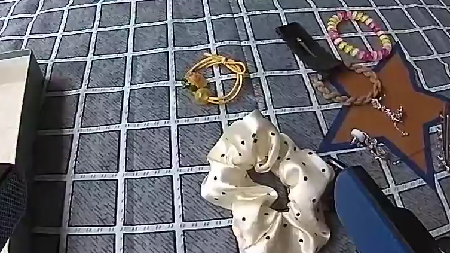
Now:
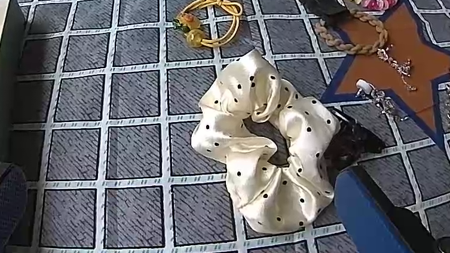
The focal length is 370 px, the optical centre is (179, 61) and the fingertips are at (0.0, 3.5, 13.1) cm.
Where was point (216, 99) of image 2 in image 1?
[222, 153]
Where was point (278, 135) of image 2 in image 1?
[279, 182]
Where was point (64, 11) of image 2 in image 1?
[80, 69]
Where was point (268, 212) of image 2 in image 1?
[270, 251]
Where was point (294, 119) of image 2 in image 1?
[292, 169]
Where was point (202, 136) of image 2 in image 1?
[210, 186]
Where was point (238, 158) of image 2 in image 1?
[242, 205]
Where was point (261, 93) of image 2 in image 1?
[262, 147]
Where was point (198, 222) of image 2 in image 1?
out of view
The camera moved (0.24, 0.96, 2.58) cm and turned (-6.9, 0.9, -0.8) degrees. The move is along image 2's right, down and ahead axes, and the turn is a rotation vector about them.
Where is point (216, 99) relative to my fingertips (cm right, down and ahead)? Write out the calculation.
In image 1: (222, 153)
Lens distortion: small
With the camera's turn undone = (222, 153) rotated by (6.9, -0.9, 0.8) degrees = (214, 107)
Disparity in y = 107 - 99 = 8 px, too small to triangulate
Depth by eye ≈ 21.3 cm
Right of the camera = (x - centre x) × depth / focal length = (216 - 179) × 21.3 / 370 = 2.1 cm
Down from the camera = (y - centre y) × depth / focal length = (99 - 61) × 21.3 / 370 = 2.2 cm
From the fingertips = (right, down, depth) - fingertips = (2.1, 2.2, 21.3) - (0.0, 3.5, 13.1) = (2.1, -1.3, 8.2) cm
Between the fingers? no
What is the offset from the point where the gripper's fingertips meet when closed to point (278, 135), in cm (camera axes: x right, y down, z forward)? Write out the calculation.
In image 1: (279, 182)
Lens distortion: too large to triangulate
Depth by eye ≈ 22.5 cm
Right of the camera ≈ 6.3 cm
Down from the camera ≈ 4.7 cm
From the fingertips = (right, down, depth) - fingertips = (6.3, 4.7, 22.5) - (0.0, 3.5, 13.1) = (6.3, 1.2, 9.4) cm
Between the fingers? no
